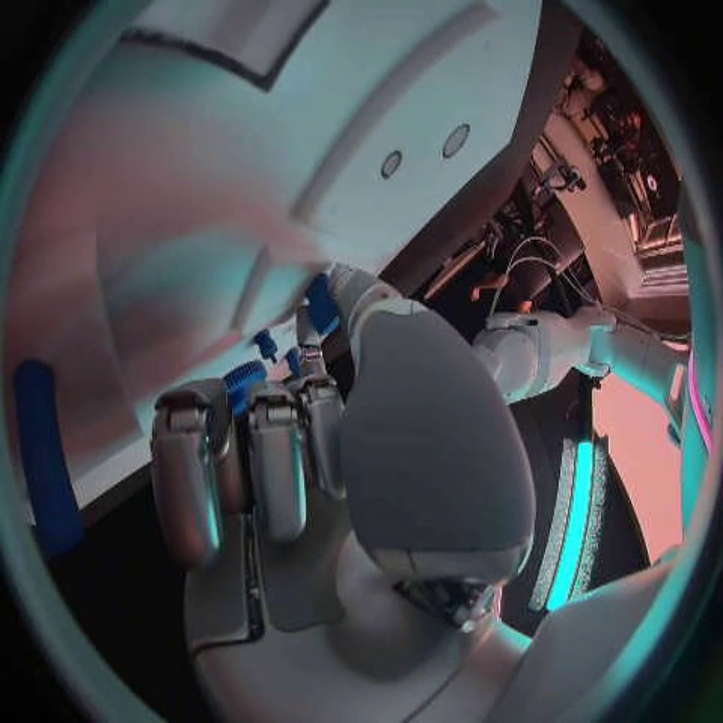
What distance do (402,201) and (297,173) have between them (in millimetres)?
80

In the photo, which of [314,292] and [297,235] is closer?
[297,235]

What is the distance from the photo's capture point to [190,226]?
0.149 feet

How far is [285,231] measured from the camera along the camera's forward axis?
0.261 feet

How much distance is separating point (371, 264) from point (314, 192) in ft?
0.362

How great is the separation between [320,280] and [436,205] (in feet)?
0.423

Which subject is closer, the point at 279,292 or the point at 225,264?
the point at 225,264

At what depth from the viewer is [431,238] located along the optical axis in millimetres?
247

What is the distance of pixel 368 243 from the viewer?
0.135 metres

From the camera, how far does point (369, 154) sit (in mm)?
65

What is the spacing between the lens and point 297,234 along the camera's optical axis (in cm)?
8.5

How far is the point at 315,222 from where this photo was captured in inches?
3.18

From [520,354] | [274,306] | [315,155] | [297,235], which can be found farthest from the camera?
[520,354]

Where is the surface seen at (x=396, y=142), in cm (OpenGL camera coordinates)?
(1.7, 7.5, -6.6)

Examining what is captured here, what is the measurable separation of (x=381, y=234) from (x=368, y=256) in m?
0.022

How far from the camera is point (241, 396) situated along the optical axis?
16.0 cm

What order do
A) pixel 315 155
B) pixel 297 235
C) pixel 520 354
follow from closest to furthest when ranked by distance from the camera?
1. pixel 315 155
2. pixel 297 235
3. pixel 520 354

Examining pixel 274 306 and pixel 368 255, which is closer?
pixel 274 306

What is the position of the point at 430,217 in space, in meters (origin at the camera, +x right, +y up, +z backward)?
(0.073, 0.115, -0.174)

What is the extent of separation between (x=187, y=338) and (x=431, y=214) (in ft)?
0.693

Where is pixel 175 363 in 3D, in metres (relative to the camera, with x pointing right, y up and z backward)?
(-0.100, -0.001, -0.085)

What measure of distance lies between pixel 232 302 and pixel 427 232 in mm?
214

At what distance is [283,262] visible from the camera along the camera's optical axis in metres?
0.087
